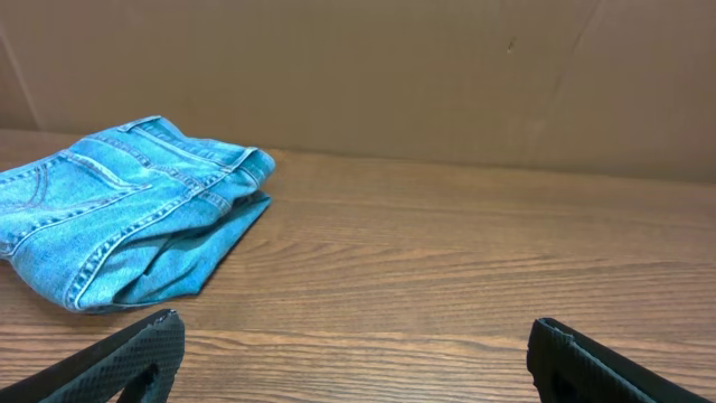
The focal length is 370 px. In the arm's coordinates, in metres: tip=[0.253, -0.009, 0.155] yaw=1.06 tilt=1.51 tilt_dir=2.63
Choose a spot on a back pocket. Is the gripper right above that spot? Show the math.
Back pocket: at (63, 186)
Spot straight below the gripper: below the picture
Error right in the picture ≈ -0.277 m
Error up in the picture ≈ 0.244 m
Picture right, in the arm's axes = (cos(yaw), sin(yaw)) = (cos(1.06), sin(1.06)) = (0.489, 0.872)
Picture up, in the arm's axes = (-sin(yaw), cos(yaw)) = (-0.872, 0.489)
Move = error right × picture right + error up × picture up = -0.277 × (0.489, 0.872) + 0.244 × (-0.872, 0.489) = (-0.348, -0.122) m
New position = tip + move = (0.253, -0.009) + (-0.348, -0.122) = (-0.095, -0.131) m
Length of the move = √((-0.348)² + (-0.122)²) = 0.369 m
Lined up (within 0.02 m)? 0.369 ≥ 0.02, so no
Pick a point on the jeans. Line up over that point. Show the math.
Jeans: at (128, 212)
Spot straight below the gripper: below the picture
Error right in the picture ≈ -0.186 m
Error up in the picture ≈ 0.197 m
Picture right, in the arm's axes = (cos(yaw), sin(yaw)) = (cos(1.06), sin(1.06)) = (0.489, 0.872)
Picture up, in the arm's axes = (-sin(yaw), cos(yaw)) = (-0.872, 0.489)
Move = error right × picture right + error up × picture up = -0.186 × (0.489, 0.872) + 0.197 × (-0.872, 0.489) = (-0.263, -0.066) m
New position = tip + move = (0.253, -0.009) + (-0.263, -0.066) = (-0.010, -0.075) m
Length of the move = √((-0.263)² + (-0.066)²) = 0.271 m
Already lined up (within 0.02 m)? 0.271 ≥ 0.02, so no
